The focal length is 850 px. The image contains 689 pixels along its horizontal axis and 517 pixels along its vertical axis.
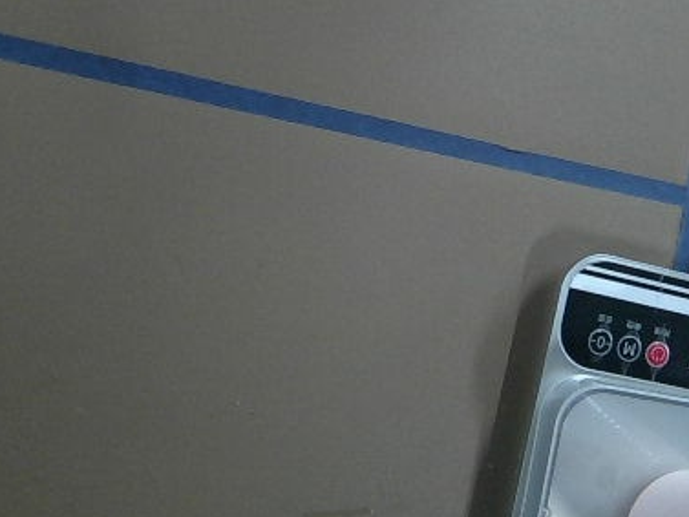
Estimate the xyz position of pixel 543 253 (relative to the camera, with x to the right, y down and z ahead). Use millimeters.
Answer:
(92, -3, 389)

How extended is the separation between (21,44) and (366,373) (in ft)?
0.642

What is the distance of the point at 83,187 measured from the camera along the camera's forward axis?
35.0cm

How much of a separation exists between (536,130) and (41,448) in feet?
0.826

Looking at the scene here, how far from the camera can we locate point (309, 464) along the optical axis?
1.229ft

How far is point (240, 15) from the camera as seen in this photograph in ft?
1.172

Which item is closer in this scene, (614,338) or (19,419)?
(19,419)

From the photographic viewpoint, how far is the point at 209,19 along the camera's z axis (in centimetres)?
35.5

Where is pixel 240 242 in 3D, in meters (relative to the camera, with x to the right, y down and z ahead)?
(-0.044, -0.007, 0.363)

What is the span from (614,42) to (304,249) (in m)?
0.175

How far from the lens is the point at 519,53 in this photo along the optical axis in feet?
1.249

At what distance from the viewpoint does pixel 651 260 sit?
1.310ft

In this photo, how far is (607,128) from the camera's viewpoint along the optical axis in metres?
0.391

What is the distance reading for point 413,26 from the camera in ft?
1.218

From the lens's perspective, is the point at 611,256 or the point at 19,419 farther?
the point at 611,256

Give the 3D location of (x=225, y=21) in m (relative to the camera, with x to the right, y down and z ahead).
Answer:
(-0.049, -0.099, 0.356)

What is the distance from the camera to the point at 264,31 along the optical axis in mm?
359

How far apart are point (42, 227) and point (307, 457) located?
146 millimetres

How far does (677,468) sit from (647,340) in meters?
0.057

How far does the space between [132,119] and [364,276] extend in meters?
0.117

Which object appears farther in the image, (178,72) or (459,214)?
(459,214)
